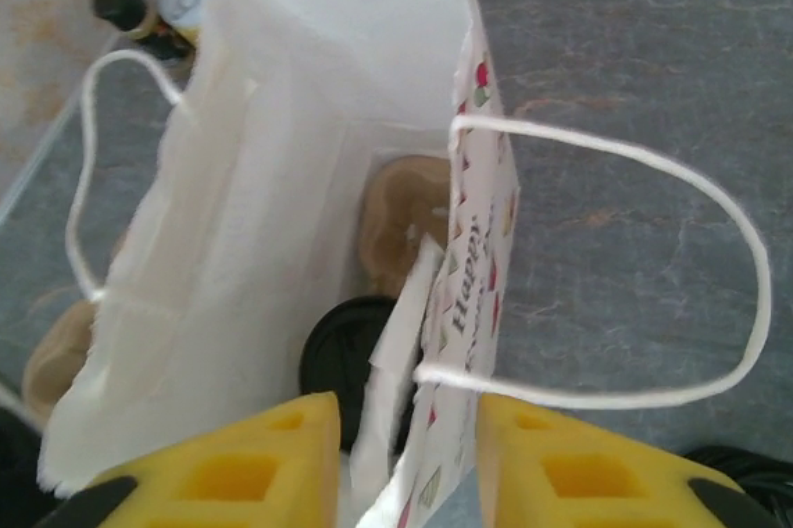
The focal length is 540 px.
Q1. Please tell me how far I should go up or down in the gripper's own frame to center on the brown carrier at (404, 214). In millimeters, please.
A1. Down by 118mm

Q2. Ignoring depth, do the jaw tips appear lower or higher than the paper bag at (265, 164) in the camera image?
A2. Lower

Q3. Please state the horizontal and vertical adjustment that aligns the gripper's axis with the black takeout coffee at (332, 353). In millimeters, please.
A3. Left by 44mm / down by 129mm

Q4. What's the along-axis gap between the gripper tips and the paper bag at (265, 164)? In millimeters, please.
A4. 202mm

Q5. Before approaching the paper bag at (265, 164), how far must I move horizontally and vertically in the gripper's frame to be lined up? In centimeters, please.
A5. Left by 7.7cm / down by 2.9cm

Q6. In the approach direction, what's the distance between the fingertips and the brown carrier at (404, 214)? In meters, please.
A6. 0.326m

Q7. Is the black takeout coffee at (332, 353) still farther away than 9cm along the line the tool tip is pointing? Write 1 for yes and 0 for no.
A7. 1

